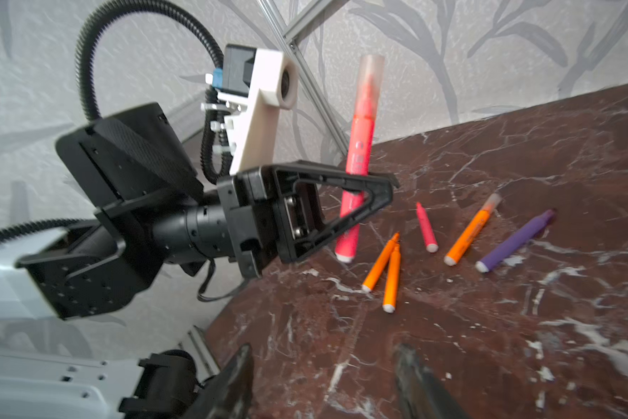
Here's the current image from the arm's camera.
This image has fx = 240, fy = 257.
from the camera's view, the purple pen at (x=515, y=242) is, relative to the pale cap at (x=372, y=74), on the right.
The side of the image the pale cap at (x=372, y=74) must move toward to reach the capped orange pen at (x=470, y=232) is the right.
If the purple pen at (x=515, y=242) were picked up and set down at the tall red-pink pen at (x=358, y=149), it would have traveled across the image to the left.
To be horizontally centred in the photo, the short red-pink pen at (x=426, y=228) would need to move left.
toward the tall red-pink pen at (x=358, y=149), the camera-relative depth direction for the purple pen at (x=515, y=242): closer
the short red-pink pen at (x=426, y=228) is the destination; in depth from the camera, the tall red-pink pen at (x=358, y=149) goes farther
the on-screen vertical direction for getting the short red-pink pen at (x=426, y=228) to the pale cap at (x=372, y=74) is up
